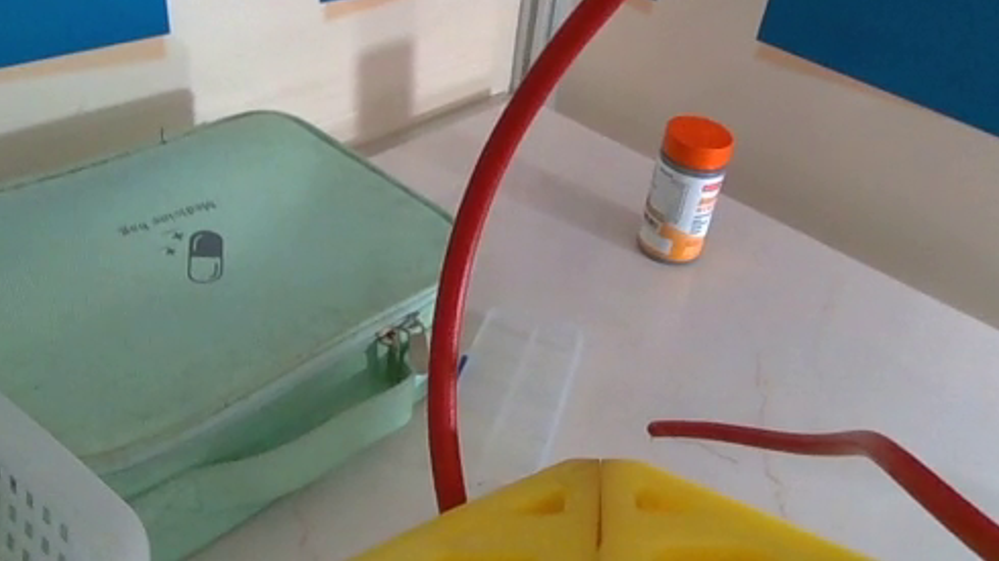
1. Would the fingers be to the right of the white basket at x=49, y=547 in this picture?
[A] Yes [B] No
[A]
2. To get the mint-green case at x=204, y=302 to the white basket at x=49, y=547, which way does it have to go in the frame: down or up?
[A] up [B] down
[B]
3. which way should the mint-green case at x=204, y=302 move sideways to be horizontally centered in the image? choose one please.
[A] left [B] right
[B]
